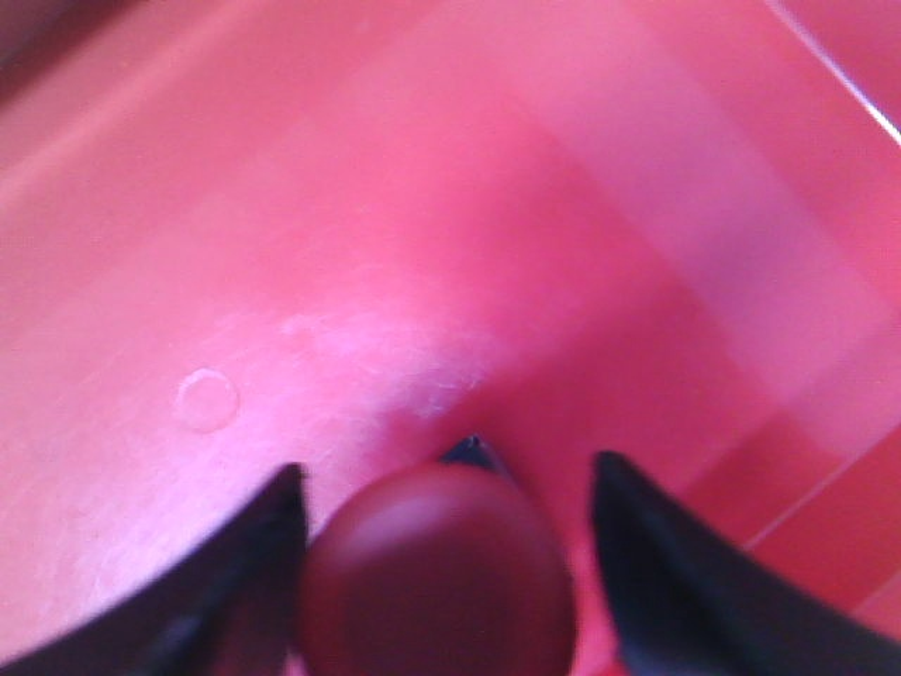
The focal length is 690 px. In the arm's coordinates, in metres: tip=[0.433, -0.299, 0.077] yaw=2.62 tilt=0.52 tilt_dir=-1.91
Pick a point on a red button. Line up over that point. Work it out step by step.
Red button: pixel (435, 578)
Going straight down, the gripper lands at: (463, 511)
Error right in the image ≈ -0.001 m
Error up in the image ≈ -0.005 m
Image right, in the arm's axes = (cos(yaw), sin(yaw)) = (cos(2.62), sin(2.62)) = (-0.867, 0.498)
Image up, in the arm's axes = (-sin(yaw), cos(yaw)) = (-0.498, -0.867)
Move = error right * image right + error up * image up = -0.001 * (-0.867, 0.498) + (-0.005) * (-0.498, -0.867) = (0.003, 0.004) m
Goal = tip + move = (0.433, -0.299) + (0.003, 0.004) = (0.436, -0.295) m
Distance to move = sqrt(0.003^2 + 0.004^2) = 0.005 m
Lined up already (within 0.02 m)? 0.005 < 0.02, so yes
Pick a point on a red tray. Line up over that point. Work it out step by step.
Red tray: pixel (424, 213)
Going straight down, the gripper lands at: (463, 511)
Error right in the image ≈ -0.012 m
Error up in the image ≈ 0.068 m
Image right, in the arm's axes = (cos(yaw), sin(yaw)) = (cos(2.62), sin(2.62)) = (-0.867, 0.498)
Image up, in the arm's axes = (-sin(yaw), cos(yaw)) = (-0.498, -0.867)
Move = error right * image right + error up * image up = -0.012 * (-0.867, 0.498) + 0.068 * (-0.498, -0.867) = (-0.023, -0.065) m
Goal = tip + move = (0.433, -0.299) + (-0.023, -0.065) = (0.410, -0.364) m
Distance to move = sqrt((-0.023)^2 + (-0.065)^2) = 0.069 m
Lined up already (within 0.02 m)? 0.069 >= 0.02, so no
